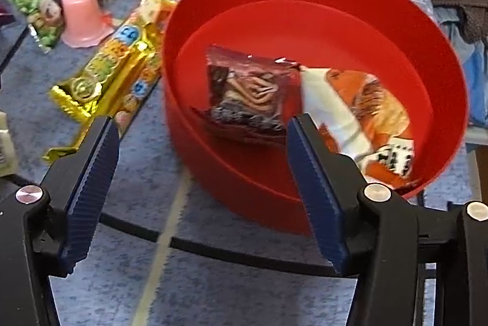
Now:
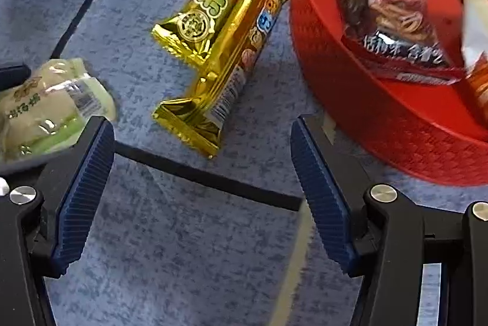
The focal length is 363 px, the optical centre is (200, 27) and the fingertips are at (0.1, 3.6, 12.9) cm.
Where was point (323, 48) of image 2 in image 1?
[179, 115]
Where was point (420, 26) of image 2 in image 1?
[272, 97]
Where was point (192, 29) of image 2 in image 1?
[82, 91]
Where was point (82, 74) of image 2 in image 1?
[2, 128]
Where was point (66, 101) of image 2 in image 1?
out of view
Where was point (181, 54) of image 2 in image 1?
[72, 111]
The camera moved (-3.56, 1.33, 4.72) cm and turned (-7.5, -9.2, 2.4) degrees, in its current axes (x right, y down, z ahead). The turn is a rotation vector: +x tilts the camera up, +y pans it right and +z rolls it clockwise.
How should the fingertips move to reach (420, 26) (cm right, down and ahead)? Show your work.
Same point in image 1: (272, 97)
Lens distortion: too large to triangulate
Depth ≈ 16.5 cm
Right of the camera ≈ 11.5 cm
Down from the camera ≈ -0.1 cm
Offset = (right, down, depth) - fingertips = (11.5, -0.1, 16.5) - (0.1, 3.6, 12.9) = (11.4, -3.7, 3.6) cm
Would the fingertips close on that exact spot? no
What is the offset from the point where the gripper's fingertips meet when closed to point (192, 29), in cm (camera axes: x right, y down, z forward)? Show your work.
Same point in image 1: (82, 91)
Lens distortion: too large to triangulate
Depth ≈ 20.0 cm
Right of the camera = (x - centre x) * depth / focal length = (192 - 200) * 20.0 / 363 = -0.4 cm
Down from the camera = (y - centre y) * depth / focal length = (29 - 27) * 20.0 / 363 = 0.1 cm
Offset = (right, down, depth) - fingertips = (-0.4, 0.1, 20.0) - (0.1, 3.6, 12.9) = (-0.5, -3.5, 7.1) cm
Would the fingertips close on that exact spot? no
